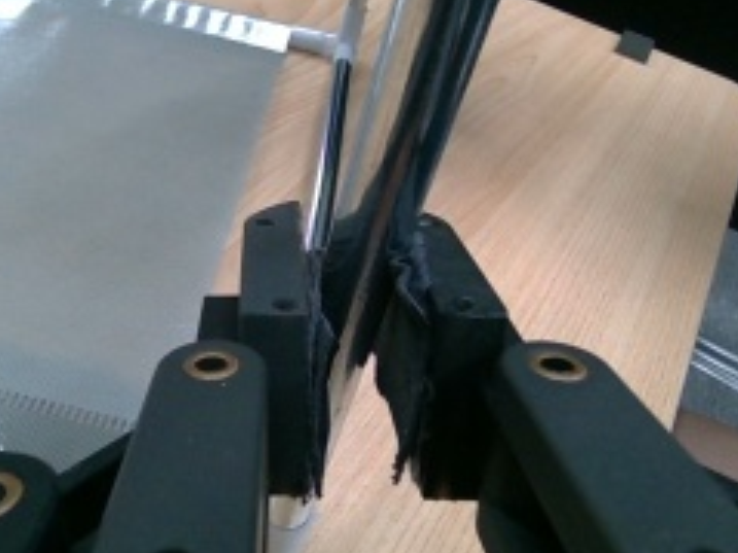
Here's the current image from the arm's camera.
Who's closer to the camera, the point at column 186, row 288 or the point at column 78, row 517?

The point at column 78, row 517, I think.

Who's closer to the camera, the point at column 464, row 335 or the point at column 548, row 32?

The point at column 464, row 335, I think.

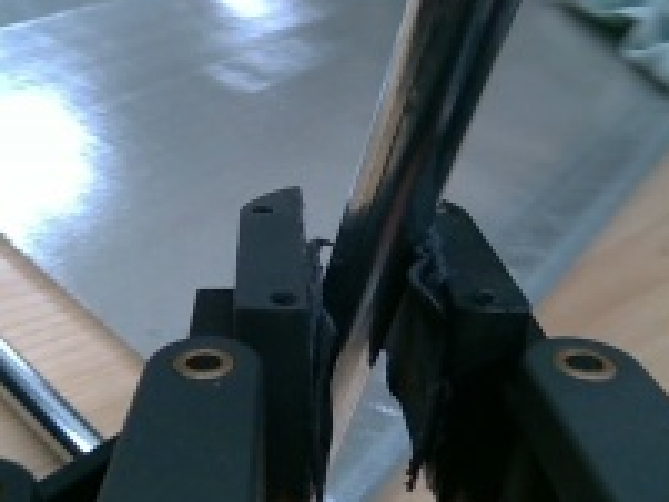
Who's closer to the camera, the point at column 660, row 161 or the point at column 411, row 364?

The point at column 411, row 364, I think.

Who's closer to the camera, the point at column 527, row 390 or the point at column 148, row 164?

The point at column 527, row 390, I think.

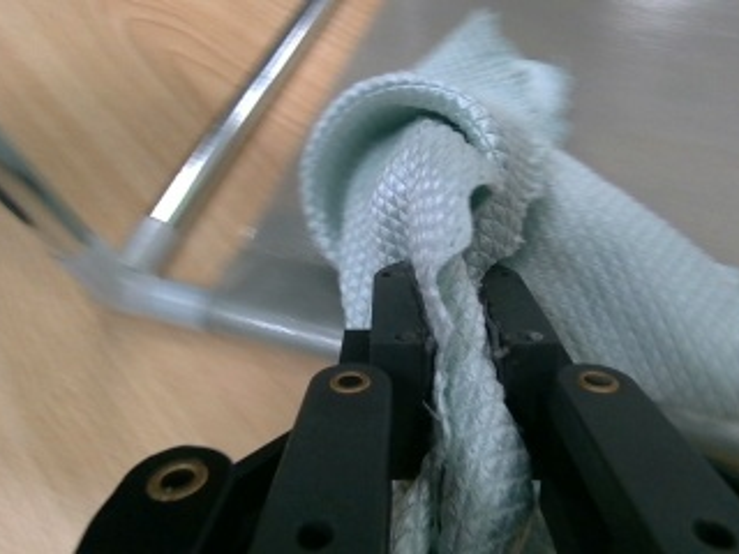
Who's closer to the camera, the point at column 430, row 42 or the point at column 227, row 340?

The point at column 227, row 340, I think.

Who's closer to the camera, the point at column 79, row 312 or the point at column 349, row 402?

The point at column 349, row 402, I think.

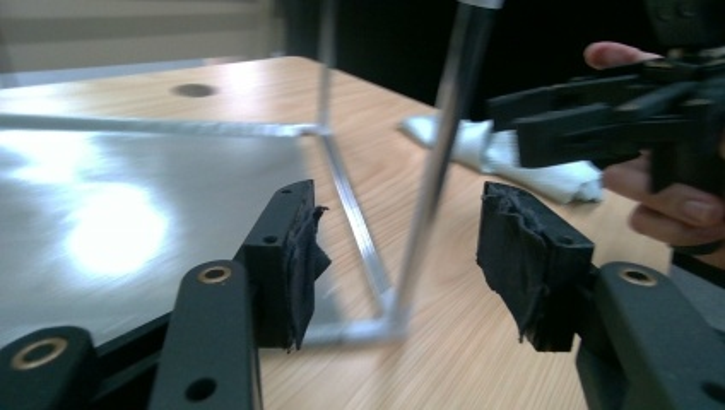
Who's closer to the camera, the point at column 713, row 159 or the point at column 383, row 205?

The point at column 713, row 159, I think.

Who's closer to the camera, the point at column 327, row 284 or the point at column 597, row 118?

The point at column 597, row 118, I think.

